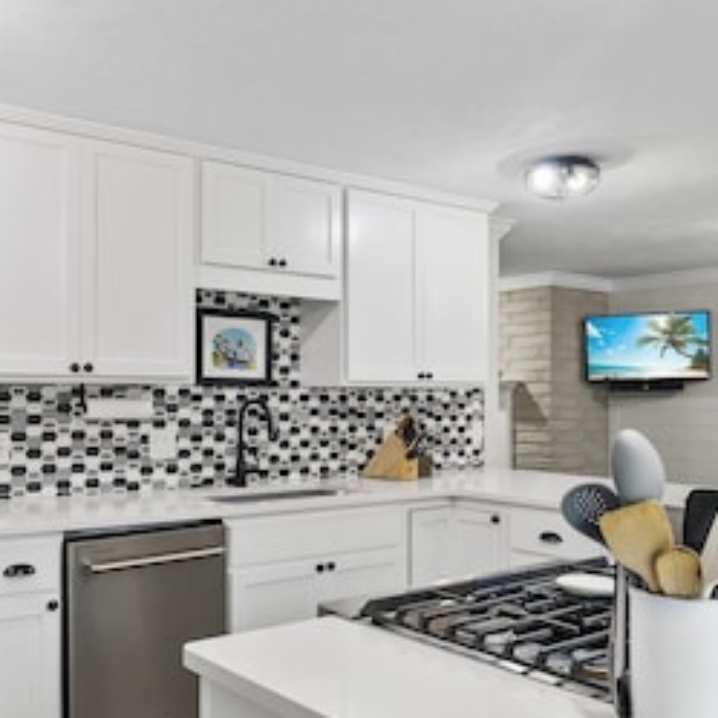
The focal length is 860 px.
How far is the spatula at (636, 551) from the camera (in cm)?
90.3
